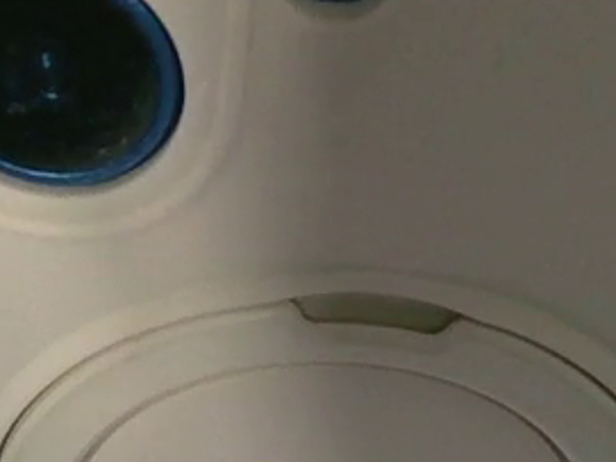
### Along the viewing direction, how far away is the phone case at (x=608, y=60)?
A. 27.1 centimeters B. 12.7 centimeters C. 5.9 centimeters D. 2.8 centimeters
C.

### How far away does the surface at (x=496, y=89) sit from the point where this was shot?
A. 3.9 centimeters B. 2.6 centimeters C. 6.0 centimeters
C.

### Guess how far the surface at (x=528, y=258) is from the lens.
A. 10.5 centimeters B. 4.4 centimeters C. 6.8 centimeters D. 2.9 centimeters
C.

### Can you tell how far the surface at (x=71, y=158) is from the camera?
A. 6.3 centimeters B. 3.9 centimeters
A.

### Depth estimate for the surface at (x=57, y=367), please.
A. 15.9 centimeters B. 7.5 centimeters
B.

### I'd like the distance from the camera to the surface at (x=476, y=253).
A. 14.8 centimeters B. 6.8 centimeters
B.

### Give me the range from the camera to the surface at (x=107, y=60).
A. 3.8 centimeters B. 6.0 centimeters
B.

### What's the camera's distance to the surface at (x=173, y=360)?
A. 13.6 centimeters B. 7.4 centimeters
B.

